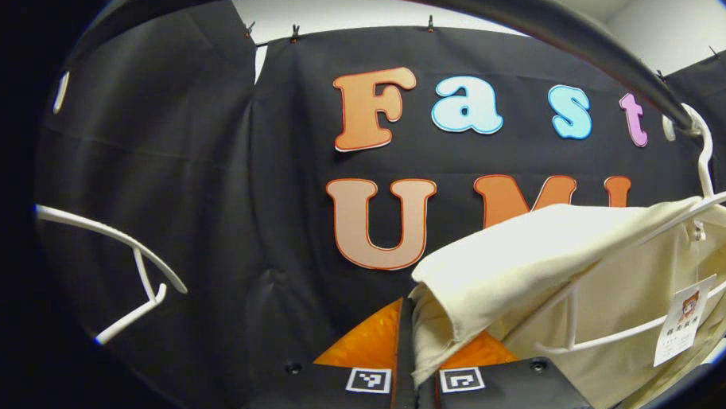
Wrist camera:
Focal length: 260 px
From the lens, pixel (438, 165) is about 71 centimetres away.
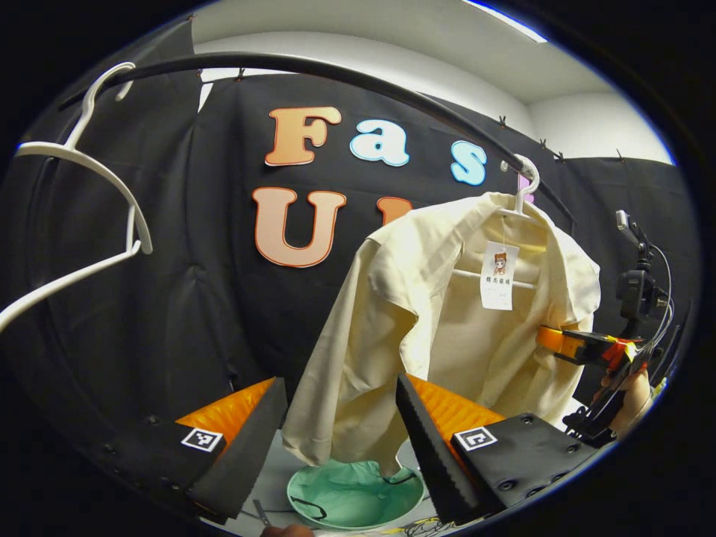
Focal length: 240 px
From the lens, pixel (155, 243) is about 55 centimetres away.
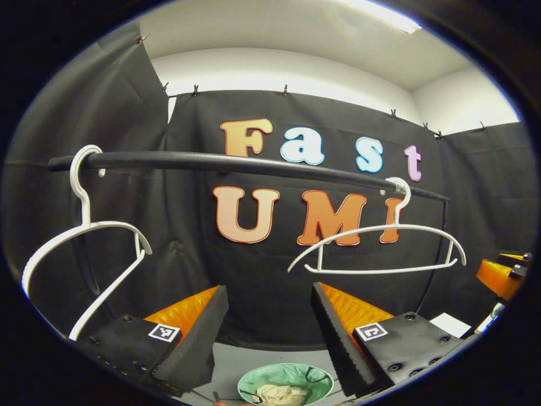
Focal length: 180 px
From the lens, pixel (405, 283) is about 84 centimetres away.
